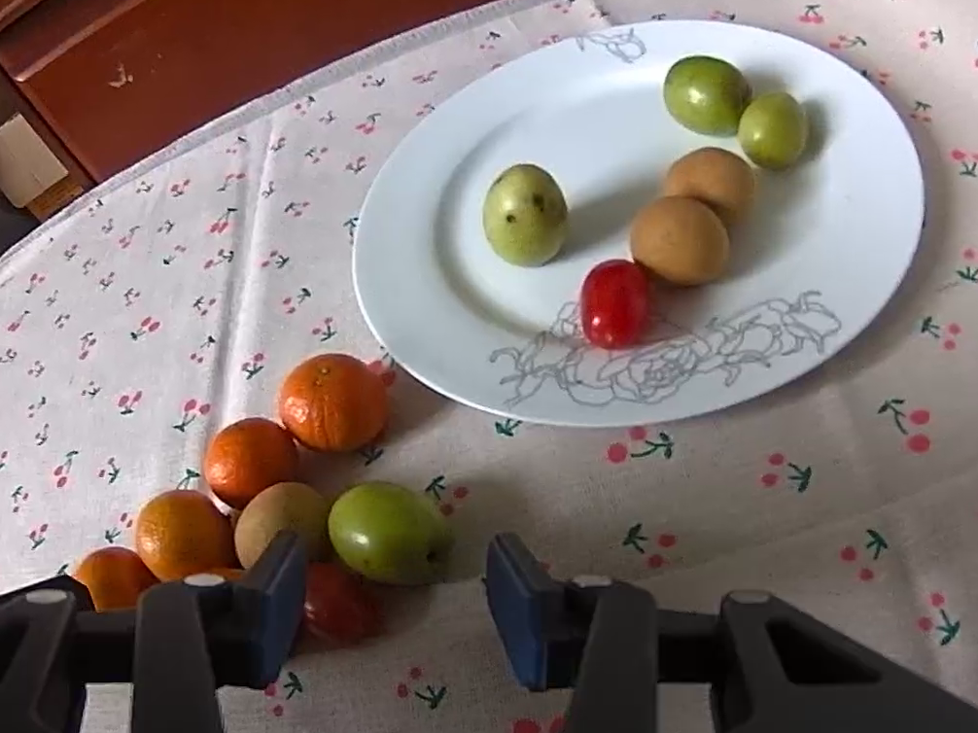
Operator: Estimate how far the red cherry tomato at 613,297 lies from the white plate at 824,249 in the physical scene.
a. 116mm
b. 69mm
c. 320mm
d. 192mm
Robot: b
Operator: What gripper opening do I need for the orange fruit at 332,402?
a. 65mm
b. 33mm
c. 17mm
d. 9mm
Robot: b
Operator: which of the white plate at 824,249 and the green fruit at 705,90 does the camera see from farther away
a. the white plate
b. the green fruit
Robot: b
